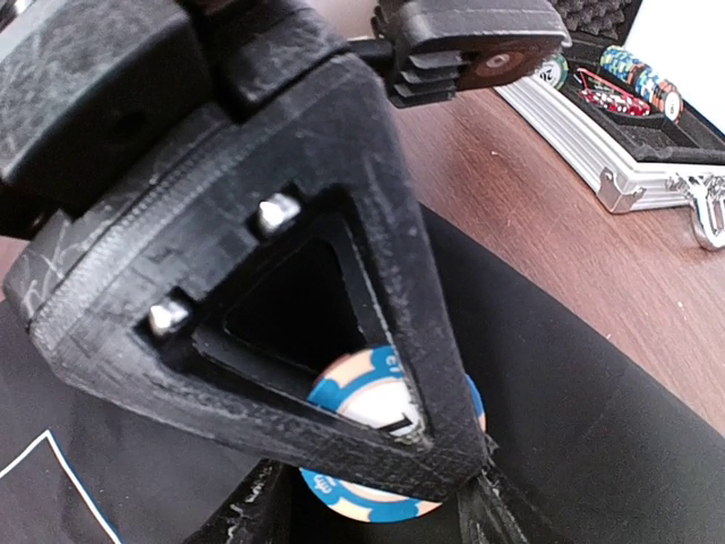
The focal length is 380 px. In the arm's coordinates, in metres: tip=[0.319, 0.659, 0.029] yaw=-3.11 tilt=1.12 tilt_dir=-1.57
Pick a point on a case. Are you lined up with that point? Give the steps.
Case: at (640, 163)
Spot straight below the gripper: (373, 475)
Offset right in the image ~ 0.136 m
Offset up in the image ~ 0.121 m
Image right, in the arm's axes = (cos(yaw), sin(yaw)) = (cos(-3.11), sin(-3.11)) = (-1.000, -0.032)
Image up, in the arm's axes = (-sin(yaw), cos(yaw)) = (0.032, -1.000)
Move = offset right * image right + offset up * image up = 0.136 * (-1.000, -0.032) + 0.121 * (0.032, -1.000) = (-0.132, -0.125) m
Target = tip + move = (0.319, 0.659) + (-0.132, -0.125) = (0.187, 0.534) m
Distance to move = sqrt((-0.132)**2 + (-0.125)**2) = 0.182 m
Lined up (within 0.02 m)? 0.182 >= 0.02, so no
